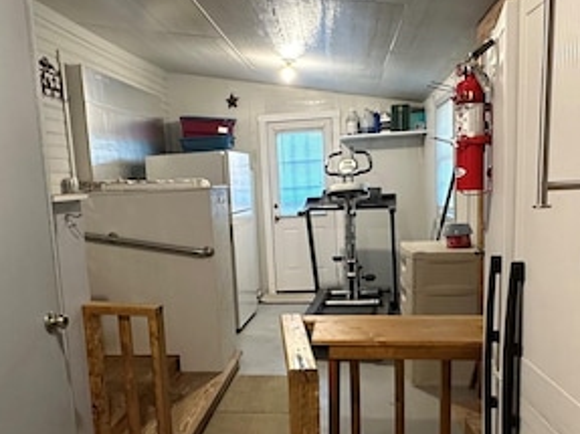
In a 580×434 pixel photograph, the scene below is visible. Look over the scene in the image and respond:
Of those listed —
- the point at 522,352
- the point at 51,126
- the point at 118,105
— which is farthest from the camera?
the point at 118,105

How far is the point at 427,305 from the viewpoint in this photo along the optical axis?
3.62 m

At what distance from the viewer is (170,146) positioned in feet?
18.9

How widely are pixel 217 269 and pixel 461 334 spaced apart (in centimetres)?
217

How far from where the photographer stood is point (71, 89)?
12.3 feet

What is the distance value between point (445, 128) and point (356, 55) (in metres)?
1.45

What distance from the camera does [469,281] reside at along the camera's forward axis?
357 centimetres

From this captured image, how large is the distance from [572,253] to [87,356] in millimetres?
2232

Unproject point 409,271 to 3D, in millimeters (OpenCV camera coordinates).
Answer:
(854, 415, 3751)

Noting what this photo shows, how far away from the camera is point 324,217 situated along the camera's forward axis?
628 cm

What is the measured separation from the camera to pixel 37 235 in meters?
1.84

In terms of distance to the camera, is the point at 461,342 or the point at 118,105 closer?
the point at 461,342

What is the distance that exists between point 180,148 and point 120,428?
11.2 ft

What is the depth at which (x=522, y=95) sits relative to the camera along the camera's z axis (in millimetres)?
1276

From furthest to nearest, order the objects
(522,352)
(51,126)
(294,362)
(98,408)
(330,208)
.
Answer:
1. (330,208)
2. (51,126)
3. (98,408)
4. (294,362)
5. (522,352)

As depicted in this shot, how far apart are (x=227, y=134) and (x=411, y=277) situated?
2483 mm

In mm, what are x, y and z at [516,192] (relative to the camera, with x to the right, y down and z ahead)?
(553, -51, 1304)

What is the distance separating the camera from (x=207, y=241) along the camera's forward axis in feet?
12.4

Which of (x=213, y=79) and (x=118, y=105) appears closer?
(x=118, y=105)

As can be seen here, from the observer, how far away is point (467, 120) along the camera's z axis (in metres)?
1.81

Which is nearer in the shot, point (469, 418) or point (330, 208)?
point (469, 418)

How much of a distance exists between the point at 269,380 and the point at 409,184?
333 centimetres

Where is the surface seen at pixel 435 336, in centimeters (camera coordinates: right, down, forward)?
(57, 48, 202)
